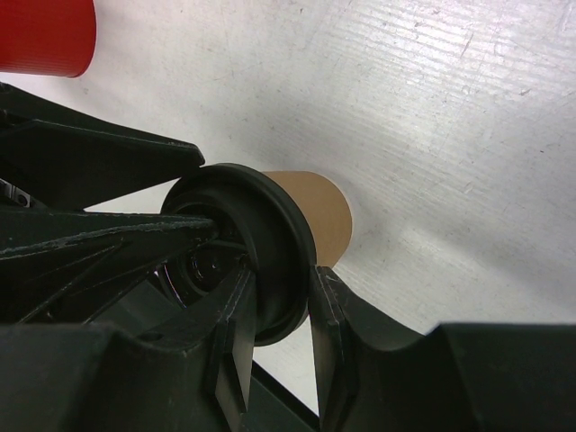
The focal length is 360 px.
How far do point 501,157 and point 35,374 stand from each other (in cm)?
20.0

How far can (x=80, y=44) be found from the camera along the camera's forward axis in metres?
0.32

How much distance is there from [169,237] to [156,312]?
0.28 meters

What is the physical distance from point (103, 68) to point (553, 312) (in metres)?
0.40

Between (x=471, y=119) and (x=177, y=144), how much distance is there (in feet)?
0.48

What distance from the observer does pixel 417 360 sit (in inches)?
1.42

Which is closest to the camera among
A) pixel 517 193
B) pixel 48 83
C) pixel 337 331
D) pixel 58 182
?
pixel 337 331

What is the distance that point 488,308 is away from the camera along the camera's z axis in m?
0.20

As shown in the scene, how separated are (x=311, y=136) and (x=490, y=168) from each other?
10.6 cm

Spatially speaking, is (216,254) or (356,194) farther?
(356,194)

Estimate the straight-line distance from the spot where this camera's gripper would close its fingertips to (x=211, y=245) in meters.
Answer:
0.03

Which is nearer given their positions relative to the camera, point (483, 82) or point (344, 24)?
point (483, 82)

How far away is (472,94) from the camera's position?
0.579 feet

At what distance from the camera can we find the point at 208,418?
62 millimetres

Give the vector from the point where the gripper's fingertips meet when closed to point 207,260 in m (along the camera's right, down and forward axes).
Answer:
(-0.033, 0.002, 0.011)

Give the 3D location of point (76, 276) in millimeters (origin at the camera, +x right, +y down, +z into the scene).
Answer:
(-77, 23, 128)

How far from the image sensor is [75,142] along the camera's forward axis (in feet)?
0.46

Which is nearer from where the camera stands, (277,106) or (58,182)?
(58,182)

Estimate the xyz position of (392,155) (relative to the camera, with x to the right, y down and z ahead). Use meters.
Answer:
(0.062, -0.035, 0.205)

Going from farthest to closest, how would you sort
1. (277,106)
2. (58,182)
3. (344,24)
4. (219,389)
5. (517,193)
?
1. (277,106)
2. (344,24)
3. (517,193)
4. (58,182)
5. (219,389)

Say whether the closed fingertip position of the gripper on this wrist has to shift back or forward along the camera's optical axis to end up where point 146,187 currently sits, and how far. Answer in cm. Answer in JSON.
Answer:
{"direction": "forward", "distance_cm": 2.2}

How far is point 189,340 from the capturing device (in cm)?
7.2

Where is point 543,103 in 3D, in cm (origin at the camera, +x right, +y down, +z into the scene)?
(11.9, -5.1, 16.2)

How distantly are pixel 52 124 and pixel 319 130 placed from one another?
0.481 feet

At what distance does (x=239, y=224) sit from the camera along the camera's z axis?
0.453 feet

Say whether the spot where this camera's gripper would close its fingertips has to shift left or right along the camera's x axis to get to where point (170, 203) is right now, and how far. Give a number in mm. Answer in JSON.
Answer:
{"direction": "left", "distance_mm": 49}

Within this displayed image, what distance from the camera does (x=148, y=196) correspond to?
1.122 ft
